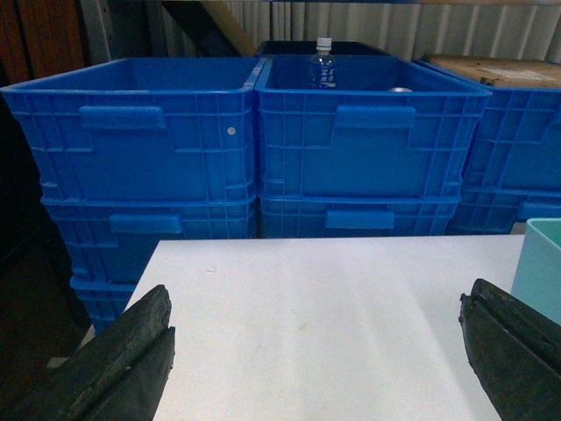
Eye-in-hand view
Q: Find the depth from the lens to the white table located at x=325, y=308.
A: 16.4 inches
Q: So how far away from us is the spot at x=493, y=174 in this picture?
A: 22.2 inches
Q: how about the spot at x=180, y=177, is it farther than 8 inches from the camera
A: yes
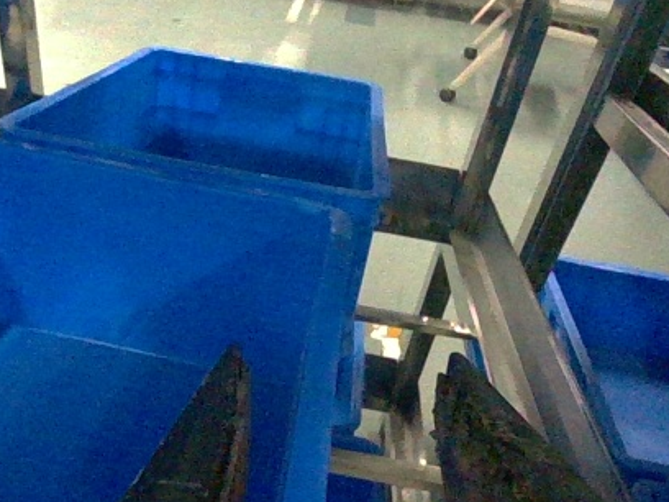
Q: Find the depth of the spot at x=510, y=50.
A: 32.5 inches
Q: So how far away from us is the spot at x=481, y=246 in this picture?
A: 35.3 inches
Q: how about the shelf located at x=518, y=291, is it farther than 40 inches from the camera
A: no
